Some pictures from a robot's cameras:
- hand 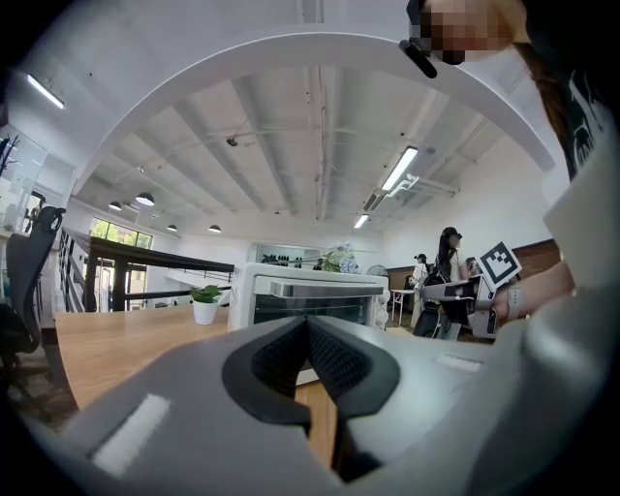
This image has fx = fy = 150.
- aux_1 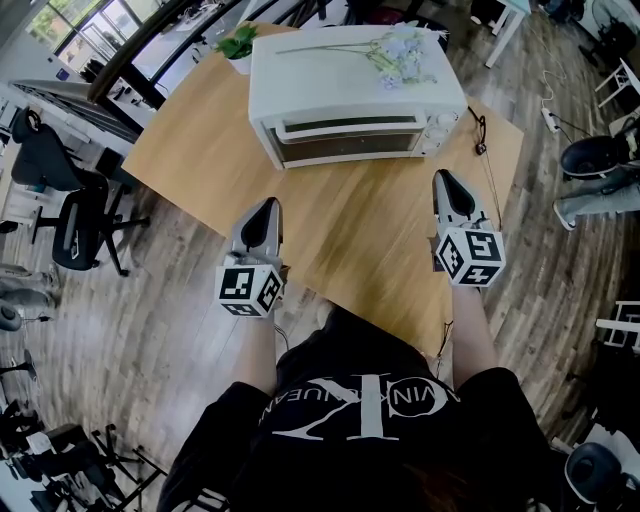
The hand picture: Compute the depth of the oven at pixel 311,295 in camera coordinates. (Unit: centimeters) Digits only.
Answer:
24
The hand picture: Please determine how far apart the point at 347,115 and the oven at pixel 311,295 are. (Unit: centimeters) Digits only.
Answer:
291
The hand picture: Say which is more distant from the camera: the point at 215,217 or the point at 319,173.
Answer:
point at 215,217
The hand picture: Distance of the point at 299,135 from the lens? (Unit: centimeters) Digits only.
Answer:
257
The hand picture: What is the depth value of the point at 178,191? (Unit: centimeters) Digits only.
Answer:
434
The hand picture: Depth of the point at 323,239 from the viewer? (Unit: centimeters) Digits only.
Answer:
636
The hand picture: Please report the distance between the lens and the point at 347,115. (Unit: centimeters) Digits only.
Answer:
193
